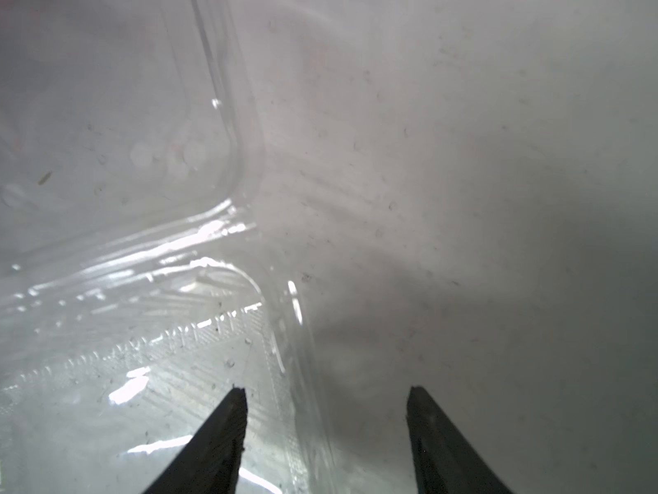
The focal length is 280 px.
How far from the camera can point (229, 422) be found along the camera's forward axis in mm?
80

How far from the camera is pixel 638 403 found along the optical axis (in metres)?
0.117

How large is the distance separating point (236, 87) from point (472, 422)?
7.06 inches

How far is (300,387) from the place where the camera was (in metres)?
0.122

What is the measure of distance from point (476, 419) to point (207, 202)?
5.90 inches

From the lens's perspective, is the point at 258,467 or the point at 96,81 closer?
the point at 258,467

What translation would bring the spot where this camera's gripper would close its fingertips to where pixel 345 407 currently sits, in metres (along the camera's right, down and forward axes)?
(0.007, 0.015, 0.025)

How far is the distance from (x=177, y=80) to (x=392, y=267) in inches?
5.38

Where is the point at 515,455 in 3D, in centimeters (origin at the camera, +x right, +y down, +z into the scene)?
(7.8, 8.1, 11.7)

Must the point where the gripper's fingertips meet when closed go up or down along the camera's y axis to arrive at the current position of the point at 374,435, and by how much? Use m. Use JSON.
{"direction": "down", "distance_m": 0.025}

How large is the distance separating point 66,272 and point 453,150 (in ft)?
0.625

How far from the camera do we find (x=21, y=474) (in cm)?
12.2

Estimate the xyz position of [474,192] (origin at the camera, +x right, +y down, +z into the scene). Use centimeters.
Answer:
(6.7, -2.3, 12.8)

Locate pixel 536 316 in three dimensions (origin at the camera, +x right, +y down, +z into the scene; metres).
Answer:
(0.090, 0.028, 0.122)

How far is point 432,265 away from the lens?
125mm

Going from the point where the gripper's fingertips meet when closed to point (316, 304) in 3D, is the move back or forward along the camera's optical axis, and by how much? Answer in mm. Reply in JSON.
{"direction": "forward", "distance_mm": 29}

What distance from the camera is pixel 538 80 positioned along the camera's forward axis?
0.132 metres

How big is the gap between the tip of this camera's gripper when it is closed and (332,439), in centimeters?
3.6

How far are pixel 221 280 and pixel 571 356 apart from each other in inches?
6.15

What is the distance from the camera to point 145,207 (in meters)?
0.132

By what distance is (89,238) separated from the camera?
0.431ft

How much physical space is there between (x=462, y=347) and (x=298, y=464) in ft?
0.279

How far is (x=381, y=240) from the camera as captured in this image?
0.127 metres
